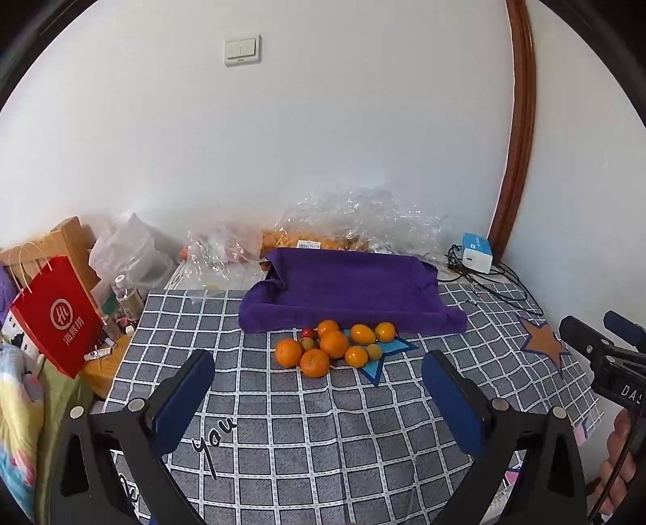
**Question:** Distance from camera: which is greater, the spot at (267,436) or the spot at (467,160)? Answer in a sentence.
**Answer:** Of the spot at (267,436) and the spot at (467,160), the one with the larger depth is the spot at (467,160).

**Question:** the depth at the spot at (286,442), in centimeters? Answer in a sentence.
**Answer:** The z-distance from the camera to the spot at (286,442) is 24.1 centimetres.

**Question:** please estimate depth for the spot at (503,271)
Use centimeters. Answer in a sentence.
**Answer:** The camera sees the spot at (503,271) at a depth of 61.7 centimetres.

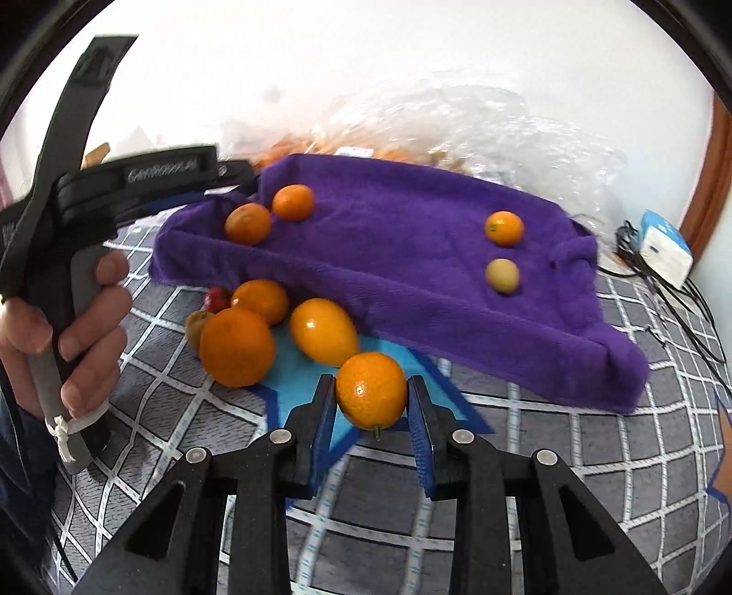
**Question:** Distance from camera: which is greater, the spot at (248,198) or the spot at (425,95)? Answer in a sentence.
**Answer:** Of the spot at (248,198) and the spot at (425,95), the one with the larger depth is the spot at (425,95).

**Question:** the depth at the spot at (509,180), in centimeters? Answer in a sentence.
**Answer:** The z-distance from the camera to the spot at (509,180) is 27.9 centimetres.

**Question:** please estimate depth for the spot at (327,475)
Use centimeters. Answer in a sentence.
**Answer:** The camera sees the spot at (327,475) at a depth of 11.1 centimetres.

